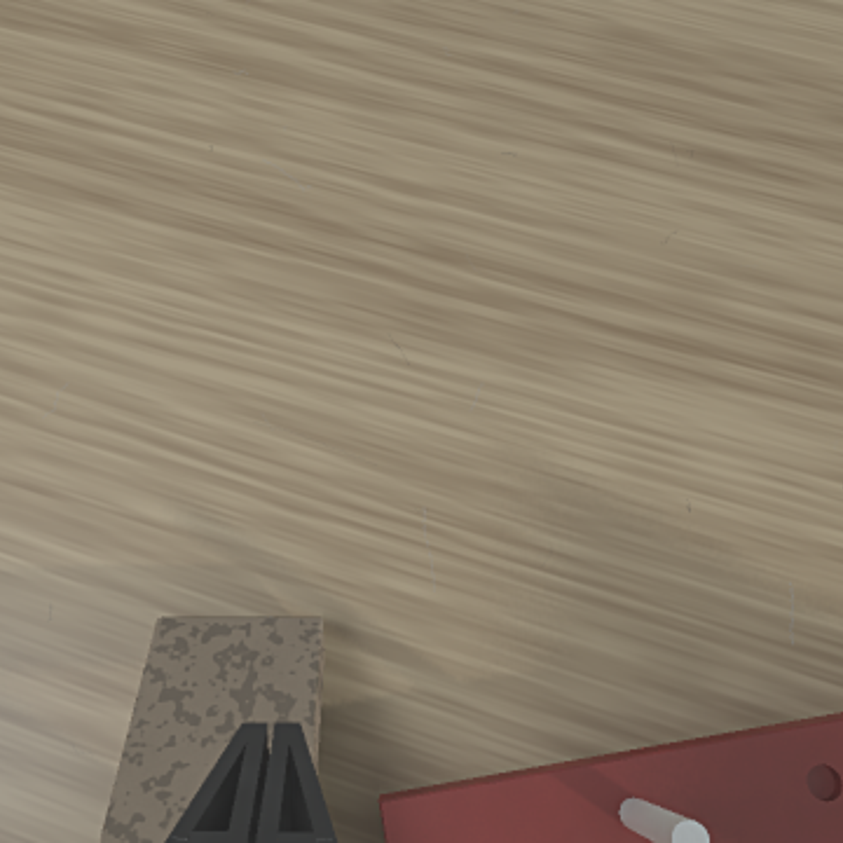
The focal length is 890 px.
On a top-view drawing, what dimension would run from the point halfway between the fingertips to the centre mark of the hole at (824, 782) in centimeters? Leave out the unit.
11.1

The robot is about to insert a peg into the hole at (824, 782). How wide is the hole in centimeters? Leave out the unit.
0.8

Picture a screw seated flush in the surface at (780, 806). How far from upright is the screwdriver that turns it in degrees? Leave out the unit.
0

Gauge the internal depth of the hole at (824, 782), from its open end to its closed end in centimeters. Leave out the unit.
0.4

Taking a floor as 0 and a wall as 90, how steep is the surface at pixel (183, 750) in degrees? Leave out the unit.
35

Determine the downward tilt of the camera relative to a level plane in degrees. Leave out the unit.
72

